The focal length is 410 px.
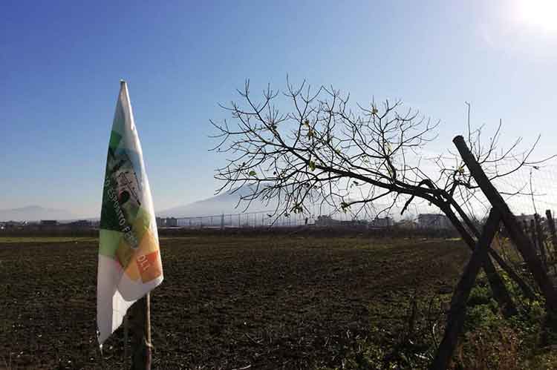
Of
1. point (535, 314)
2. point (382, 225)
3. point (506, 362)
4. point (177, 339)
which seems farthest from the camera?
point (382, 225)

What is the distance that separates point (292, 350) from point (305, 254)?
14.6 m

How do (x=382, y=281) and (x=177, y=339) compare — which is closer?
(x=177, y=339)

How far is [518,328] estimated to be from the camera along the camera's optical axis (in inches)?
187

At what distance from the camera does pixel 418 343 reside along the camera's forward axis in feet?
15.9

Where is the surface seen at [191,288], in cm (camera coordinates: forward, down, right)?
(1072, 270, -226)

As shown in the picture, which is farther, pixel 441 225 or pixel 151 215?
pixel 441 225

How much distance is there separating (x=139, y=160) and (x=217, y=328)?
475 centimetres

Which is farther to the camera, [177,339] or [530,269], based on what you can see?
[177,339]

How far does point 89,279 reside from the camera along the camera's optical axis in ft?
41.3

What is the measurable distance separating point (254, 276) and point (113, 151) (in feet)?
33.9

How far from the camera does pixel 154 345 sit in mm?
5891

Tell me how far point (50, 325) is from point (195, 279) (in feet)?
17.7

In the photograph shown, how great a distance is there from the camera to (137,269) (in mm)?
2453

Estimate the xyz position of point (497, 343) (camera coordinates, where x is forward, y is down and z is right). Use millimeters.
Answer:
(3885, 1507, 2080)

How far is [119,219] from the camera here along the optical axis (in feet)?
8.11

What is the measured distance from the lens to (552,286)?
391 centimetres

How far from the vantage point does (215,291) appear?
10211 mm

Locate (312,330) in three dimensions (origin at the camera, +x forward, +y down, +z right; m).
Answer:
(6.21, 2.21, 0.51)

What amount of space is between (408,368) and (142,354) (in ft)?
9.31

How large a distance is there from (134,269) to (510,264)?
7.29m

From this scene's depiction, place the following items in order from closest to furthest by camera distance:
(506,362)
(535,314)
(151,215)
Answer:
1. (151,215)
2. (506,362)
3. (535,314)

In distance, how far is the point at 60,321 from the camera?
7.45 m
